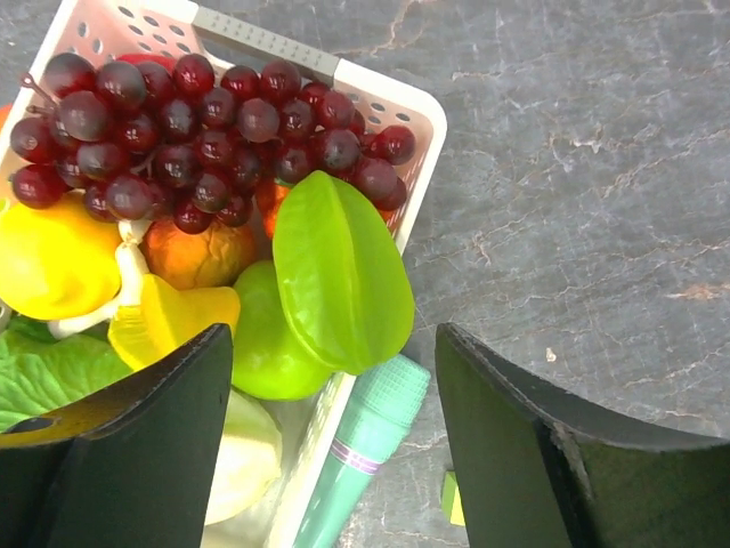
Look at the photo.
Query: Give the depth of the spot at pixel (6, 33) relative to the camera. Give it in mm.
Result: 323mm
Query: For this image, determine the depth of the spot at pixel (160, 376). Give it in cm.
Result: 9.8cm
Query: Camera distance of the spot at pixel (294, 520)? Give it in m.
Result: 0.233m
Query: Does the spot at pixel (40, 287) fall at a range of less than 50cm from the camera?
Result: yes
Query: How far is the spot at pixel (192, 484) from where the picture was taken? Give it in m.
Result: 0.105m
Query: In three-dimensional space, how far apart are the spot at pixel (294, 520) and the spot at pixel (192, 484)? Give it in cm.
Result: 14.7cm
